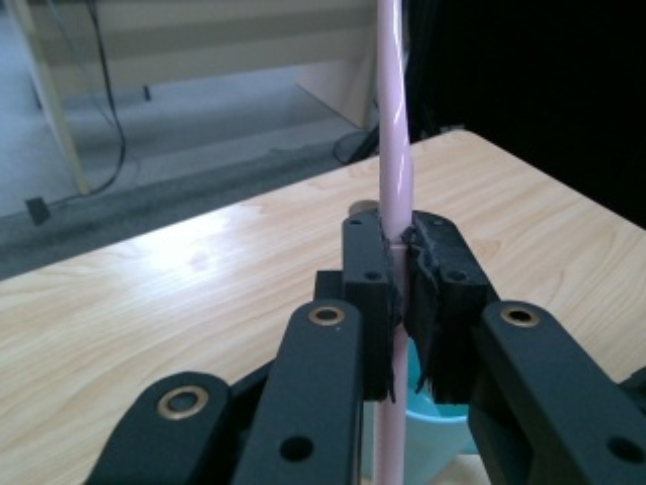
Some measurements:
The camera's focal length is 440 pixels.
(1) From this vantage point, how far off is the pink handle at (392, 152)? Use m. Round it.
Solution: About 0.10 m
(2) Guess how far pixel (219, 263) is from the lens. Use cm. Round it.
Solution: About 38 cm
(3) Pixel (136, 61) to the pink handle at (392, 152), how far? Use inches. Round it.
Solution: About 58 in
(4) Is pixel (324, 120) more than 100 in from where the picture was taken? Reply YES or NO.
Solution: NO
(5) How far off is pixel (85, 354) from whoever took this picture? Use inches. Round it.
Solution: About 12 in
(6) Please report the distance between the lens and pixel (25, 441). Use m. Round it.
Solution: About 0.26 m
